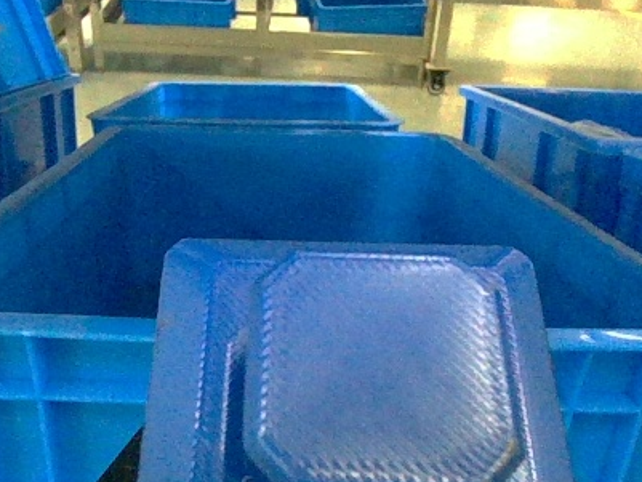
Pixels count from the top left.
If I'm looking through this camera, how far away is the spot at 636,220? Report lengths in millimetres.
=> Roughly 569 mm.
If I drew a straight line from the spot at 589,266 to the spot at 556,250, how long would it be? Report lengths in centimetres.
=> About 3.7 cm, straight-line.
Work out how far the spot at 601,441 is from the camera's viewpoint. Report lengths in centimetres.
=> Close to 23.7 cm.
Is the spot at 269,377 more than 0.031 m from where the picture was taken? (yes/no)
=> yes
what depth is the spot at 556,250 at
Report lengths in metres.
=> 0.366 m from the camera.
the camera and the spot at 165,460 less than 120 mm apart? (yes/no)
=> yes
